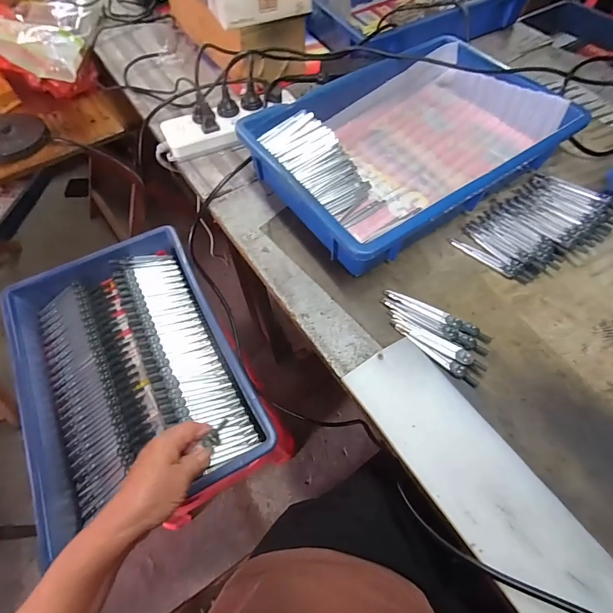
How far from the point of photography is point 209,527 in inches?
33.85

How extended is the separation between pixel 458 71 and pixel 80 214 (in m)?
1.430

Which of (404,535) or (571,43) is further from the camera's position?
(571,43)

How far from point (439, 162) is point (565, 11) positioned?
90.6cm

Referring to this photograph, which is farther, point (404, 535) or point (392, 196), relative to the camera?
point (392, 196)

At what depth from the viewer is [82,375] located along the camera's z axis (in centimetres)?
54.5

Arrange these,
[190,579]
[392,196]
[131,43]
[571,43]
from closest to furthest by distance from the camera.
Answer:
[392,196] < [131,43] < [190,579] < [571,43]

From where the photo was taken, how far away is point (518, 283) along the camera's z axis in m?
0.452

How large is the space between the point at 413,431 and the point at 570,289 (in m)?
0.279

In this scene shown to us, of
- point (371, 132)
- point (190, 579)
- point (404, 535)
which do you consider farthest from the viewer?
point (190, 579)

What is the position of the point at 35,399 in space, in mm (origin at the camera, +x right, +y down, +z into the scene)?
(-374, 128, 488)

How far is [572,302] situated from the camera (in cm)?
43.7

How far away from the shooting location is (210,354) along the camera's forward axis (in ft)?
1.916

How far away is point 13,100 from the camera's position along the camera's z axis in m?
0.763

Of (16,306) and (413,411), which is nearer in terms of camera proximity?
(413,411)

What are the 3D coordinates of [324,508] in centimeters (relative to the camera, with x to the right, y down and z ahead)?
(2.0, 23.1, 40.4)

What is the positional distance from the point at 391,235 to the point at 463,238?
151 millimetres

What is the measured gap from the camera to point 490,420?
0.365m

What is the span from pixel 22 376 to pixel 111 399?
0.125 metres

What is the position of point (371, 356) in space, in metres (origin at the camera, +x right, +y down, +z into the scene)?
(0.074, 0.057, 0.405)

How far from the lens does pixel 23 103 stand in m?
0.774

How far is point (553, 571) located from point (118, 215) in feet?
4.356

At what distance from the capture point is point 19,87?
78.1cm
